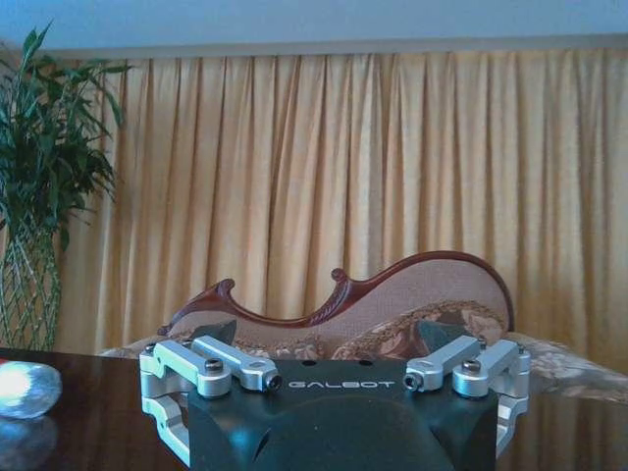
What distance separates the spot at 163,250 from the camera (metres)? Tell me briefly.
The estimated depth of the spot at 163,250 from the camera is 2.575 m.
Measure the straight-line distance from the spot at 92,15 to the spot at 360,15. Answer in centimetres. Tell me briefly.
The Euclidean distance from the spot at 92,15 to the spot at 360,15 measures 144.9 cm.
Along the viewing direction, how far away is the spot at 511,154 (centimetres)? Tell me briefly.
The distance from the camera to the spot at 511,154 is 234.2 cm.
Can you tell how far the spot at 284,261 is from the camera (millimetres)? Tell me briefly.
From where the picture was taken, the spot at 284,261 is about 2492 mm away.
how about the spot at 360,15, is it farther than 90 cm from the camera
Yep.
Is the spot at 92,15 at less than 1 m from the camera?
Nope.
